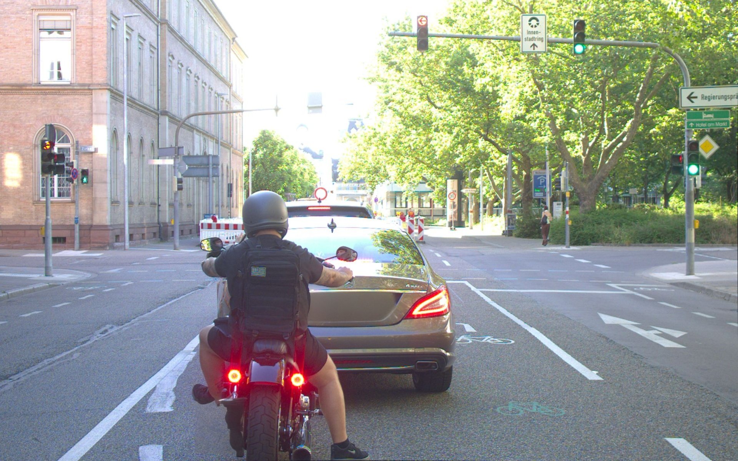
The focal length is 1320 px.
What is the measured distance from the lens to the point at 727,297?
80.0 feet

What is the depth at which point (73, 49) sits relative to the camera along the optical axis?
4855 centimetres

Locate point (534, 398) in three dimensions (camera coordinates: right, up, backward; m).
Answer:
(1.36, -1.39, -10.69)

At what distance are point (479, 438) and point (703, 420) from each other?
1.93m

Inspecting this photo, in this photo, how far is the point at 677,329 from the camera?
17136mm

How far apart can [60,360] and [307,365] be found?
696 centimetres

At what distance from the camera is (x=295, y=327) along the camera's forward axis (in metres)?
7.13

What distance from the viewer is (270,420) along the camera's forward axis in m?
6.60

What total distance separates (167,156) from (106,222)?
11944 mm

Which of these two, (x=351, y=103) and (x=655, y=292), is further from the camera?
(x=351, y=103)

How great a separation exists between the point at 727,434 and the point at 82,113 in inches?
1642

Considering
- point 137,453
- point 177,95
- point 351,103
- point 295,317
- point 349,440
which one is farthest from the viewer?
point 177,95

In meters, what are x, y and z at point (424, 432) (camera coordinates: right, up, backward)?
(0.40, -1.40, -8.98)

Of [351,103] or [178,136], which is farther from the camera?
[178,136]

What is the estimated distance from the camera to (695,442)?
8.70 metres

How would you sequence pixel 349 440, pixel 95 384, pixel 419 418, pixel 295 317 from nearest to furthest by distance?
pixel 295 317
pixel 349 440
pixel 419 418
pixel 95 384

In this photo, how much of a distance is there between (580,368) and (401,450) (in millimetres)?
4767

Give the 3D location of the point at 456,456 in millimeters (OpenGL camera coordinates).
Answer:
(555, -1424, -8185)

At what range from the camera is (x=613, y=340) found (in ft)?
50.7

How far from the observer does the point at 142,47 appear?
177 feet

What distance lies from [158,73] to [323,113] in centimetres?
926

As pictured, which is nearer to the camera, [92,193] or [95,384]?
[95,384]

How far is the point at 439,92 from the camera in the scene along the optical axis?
7553 cm
